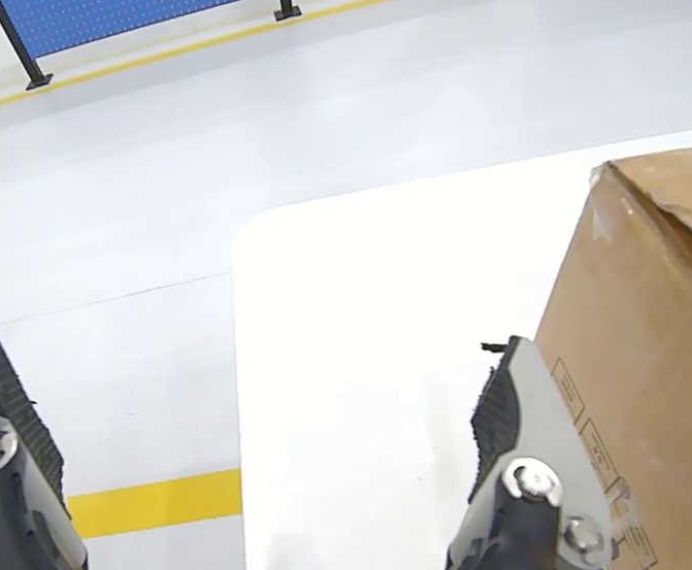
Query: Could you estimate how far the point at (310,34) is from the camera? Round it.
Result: 250 cm
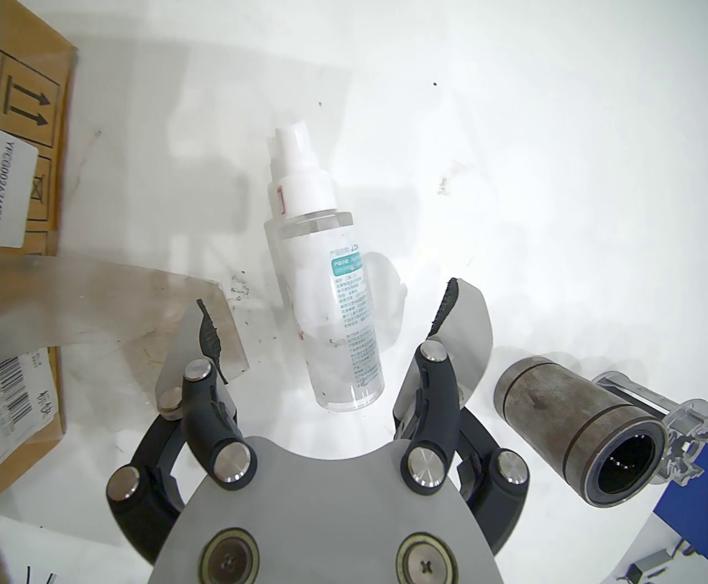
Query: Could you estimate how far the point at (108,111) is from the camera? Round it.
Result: 13 cm
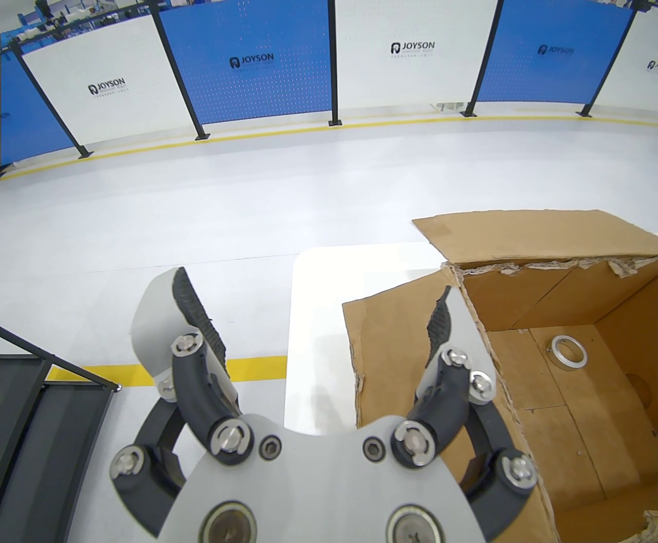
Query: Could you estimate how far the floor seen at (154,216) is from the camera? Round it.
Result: 171 cm
